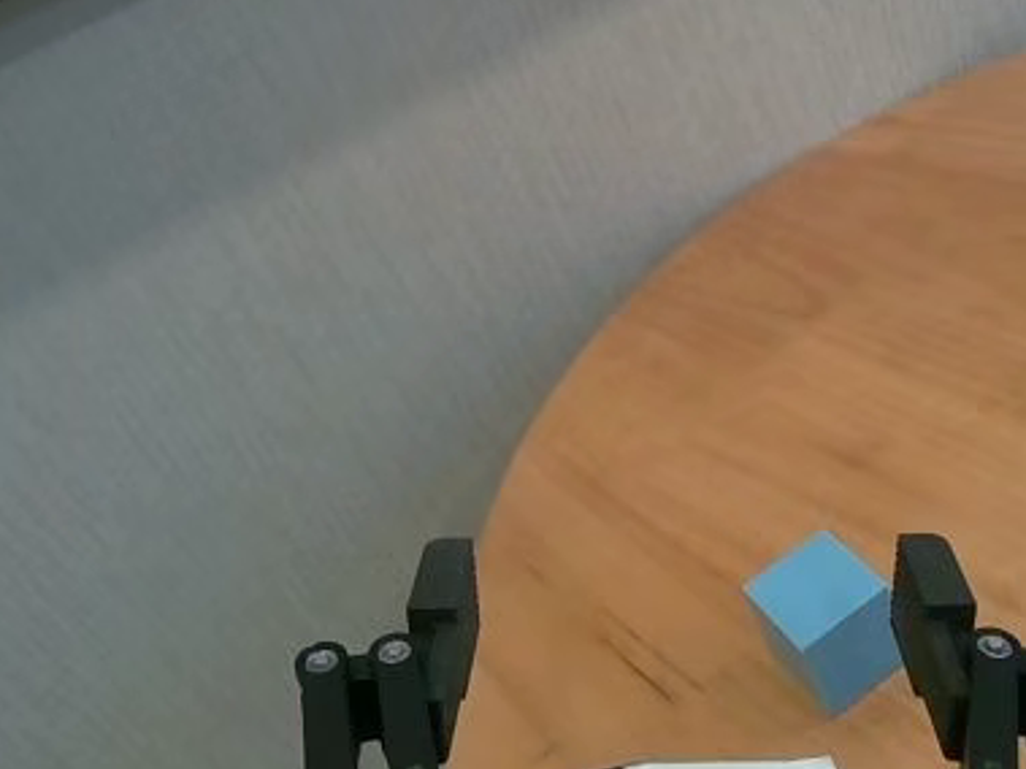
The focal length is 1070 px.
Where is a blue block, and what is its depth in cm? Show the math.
Position in the image: (821, 602)
Edge pixels: (785, 558), (879, 684)
Size in the image = sqrt((879 - 785)**2 + (684 - 558)**2) = 157 px
True size ~ 4.2 cm
Depth = focal length * true size / size in the image = 1070 * 4.2 / 157 = 28.6 cm
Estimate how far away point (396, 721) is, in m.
0.13
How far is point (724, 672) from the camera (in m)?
0.32
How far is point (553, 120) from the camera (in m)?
0.51
